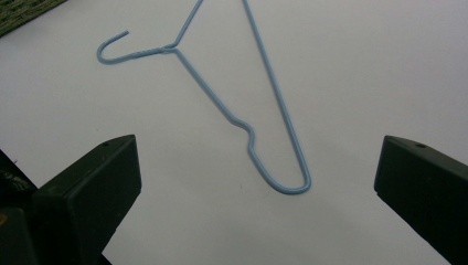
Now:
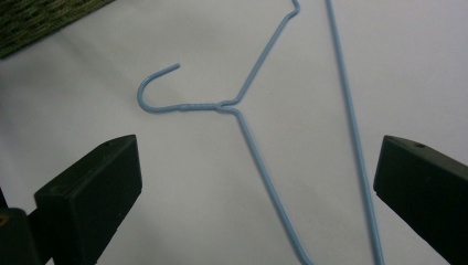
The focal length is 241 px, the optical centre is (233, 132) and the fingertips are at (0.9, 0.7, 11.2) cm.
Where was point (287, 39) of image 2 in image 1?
[209, 2]
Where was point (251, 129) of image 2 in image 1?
[189, 59]
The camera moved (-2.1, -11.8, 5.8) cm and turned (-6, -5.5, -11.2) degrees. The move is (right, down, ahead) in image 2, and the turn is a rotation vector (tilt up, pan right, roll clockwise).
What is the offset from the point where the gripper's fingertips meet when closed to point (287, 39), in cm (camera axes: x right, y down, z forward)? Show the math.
In image 1: (209, 2)
Lens distortion: small
With the camera's turn undone = (209, 2) rotated by (6, 5.5, 11.2) degrees = (261, -33)
Parallax in y = -33 − 39 = -72 px
Pixels from centre = -33 − 132 = -165 px
Depth = (focal length × move down − pixels from centre × move ahead) ÷ parallax = (241 × (-11.8) − (-165) × 5.8) ÷ (-72) = (-2843.8 − (-957)) ÷ (-72) = -1886.8 ÷ (-72) = 26.2 cm
Right of the camera = (x − centre x) × depth ÷ focal length = (287 − 233) × 26.2 ÷ 241 = 5.9 cm
Down from the camera = (y − centre y) × depth ÷ focal length = (39 − 132) × 26.2 ÷ 241 = -10.1 cm
From the fingertips = (right, down, depth) − fingertips = (5.9, -10.1, 26.2) − (0.9, 0.7, 11.2) = (5.0, -10.8, 15.0) cm
If I closed now, would that point be between the fingertips? no
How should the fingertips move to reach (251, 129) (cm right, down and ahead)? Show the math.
In image 1: (189, 59)
Lens distortion: small
With the camera's turn undone = (189, 59) rotated by (6, 5.5, 11.2) degrees = (229, 26)
Parallax in y = 26 − 129 = -103 px
Pixels from centre = 26 − 132 = -106 px
Depth = (focal length × move down − pixels from centre × move ahead) ÷ parallax = (241 × (-11.8) − (-106) × 5.8) ÷ (-103) = (-2843.8 − (-614.8)) ÷ (-103) = -2229 ÷ (-103) = 21.6 cm
Right of the camera = (x − centre x) × depth ÷ focal length = (251 − 233) × 21.6 ÷ 241 = 1.6 cm
Down from the camera = (y − centre y) × depth ÷ focal length = (129 − 132) × 21.6 ÷ 241 = -0.3 cm
From the fingertips = (right, down, depth) − fingertips = (1.6, -0.3, 21.6) − (0.9, 0.7, 11.2) = (0.7, -1.0, 10.4) cm
If I closed now, would that point be between the fingertips? no
